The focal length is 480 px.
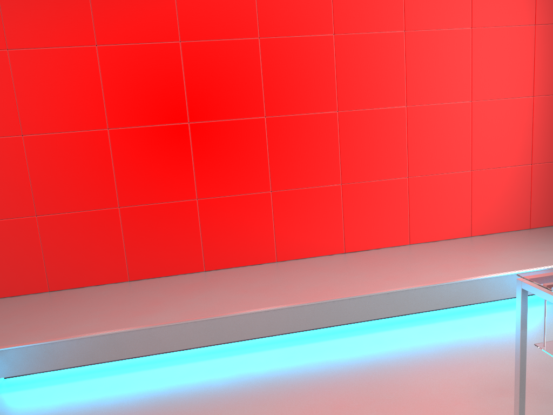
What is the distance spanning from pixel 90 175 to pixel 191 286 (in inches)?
37.1

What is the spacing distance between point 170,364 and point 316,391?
2.71 feet

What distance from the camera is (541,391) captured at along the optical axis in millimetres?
2071

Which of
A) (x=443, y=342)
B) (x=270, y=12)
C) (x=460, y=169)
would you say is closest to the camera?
(x=443, y=342)

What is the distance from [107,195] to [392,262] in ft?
6.24

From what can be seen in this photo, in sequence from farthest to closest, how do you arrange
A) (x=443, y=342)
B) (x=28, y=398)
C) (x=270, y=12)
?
1. (x=270, y=12)
2. (x=443, y=342)
3. (x=28, y=398)

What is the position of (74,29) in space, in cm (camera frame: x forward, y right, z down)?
(286, -120, -106)

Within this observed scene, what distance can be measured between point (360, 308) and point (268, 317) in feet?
1.70

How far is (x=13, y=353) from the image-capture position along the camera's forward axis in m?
2.33

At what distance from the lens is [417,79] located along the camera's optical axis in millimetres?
3318

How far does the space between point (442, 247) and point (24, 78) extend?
294 centimetres

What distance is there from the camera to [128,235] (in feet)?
10.2

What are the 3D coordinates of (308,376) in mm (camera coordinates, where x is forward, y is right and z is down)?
(2330, 156, 821)

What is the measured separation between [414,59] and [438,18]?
0.32 m

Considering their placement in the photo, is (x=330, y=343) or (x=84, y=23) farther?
(x=84, y=23)

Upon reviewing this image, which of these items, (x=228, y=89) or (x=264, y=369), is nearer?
(x=264, y=369)

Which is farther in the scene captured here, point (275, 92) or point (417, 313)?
point (275, 92)

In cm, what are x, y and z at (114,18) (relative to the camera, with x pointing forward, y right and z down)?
(289, -98, -114)

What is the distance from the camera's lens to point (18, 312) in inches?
109

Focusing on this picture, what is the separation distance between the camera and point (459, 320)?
2.80 meters

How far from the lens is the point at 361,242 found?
3.45 m

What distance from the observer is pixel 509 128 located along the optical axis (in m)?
3.52

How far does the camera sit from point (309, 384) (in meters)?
2.26
